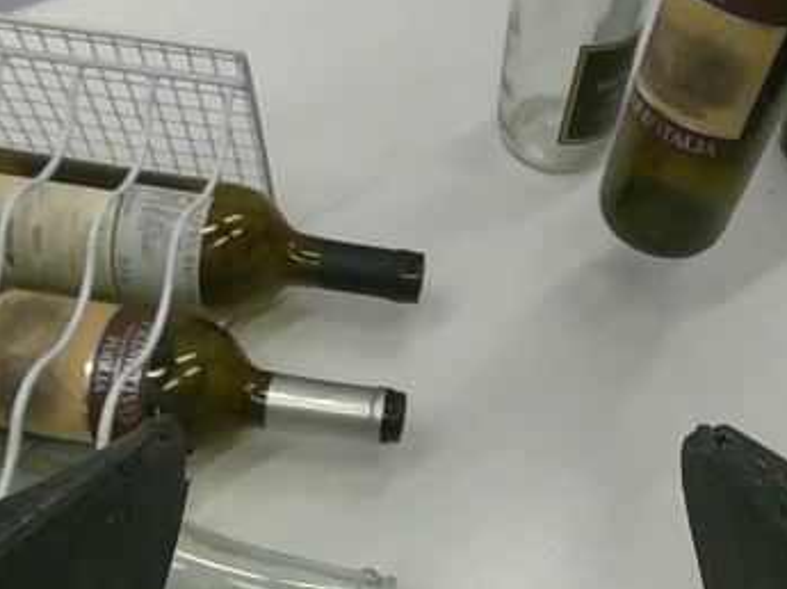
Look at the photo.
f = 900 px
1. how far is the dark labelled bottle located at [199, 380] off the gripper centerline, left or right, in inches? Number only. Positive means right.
-5.0
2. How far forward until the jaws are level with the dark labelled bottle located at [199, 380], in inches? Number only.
7.0
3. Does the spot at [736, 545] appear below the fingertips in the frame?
yes
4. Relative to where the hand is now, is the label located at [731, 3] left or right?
right
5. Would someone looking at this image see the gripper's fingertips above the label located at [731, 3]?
no
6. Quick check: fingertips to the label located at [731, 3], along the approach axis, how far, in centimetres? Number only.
26.9
